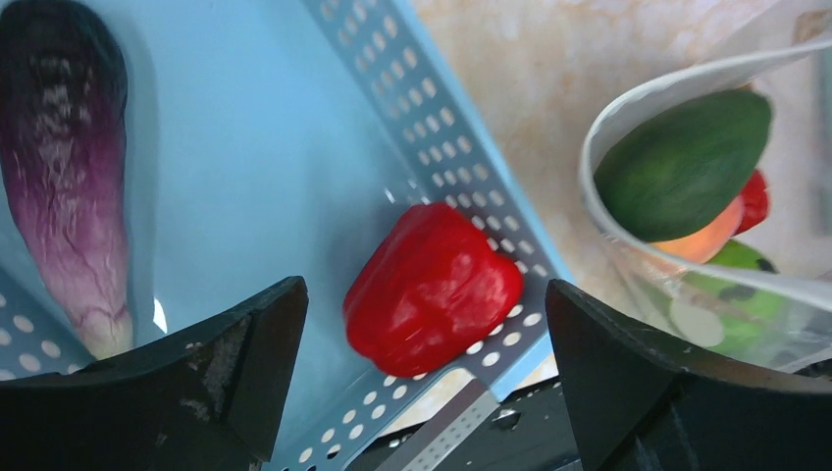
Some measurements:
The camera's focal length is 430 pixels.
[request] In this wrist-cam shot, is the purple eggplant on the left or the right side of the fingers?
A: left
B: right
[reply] A: left
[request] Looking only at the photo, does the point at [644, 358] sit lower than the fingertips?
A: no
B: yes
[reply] B: yes
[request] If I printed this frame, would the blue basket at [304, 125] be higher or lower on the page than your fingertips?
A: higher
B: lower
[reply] A: higher
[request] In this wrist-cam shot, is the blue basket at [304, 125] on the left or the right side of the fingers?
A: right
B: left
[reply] B: left
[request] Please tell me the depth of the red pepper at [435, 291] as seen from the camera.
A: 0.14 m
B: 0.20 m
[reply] B: 0.20 m
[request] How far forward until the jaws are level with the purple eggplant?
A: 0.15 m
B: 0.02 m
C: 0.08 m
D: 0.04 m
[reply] C: 0.08 m
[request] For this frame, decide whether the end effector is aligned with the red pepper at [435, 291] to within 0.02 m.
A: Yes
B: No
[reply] B: No
